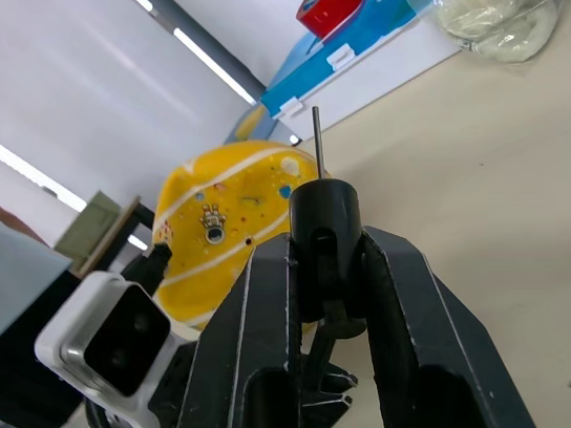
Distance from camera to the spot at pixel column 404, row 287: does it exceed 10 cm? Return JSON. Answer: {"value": false}
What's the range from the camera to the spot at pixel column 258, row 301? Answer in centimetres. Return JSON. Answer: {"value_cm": 6.8}
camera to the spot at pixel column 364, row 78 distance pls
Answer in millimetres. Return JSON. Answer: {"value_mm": 523}
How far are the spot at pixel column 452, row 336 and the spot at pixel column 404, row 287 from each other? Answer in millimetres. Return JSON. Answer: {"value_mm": 11}
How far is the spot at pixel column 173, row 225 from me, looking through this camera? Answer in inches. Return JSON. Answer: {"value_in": 13.5}
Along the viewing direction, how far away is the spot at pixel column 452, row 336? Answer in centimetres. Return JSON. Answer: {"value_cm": 6.2}
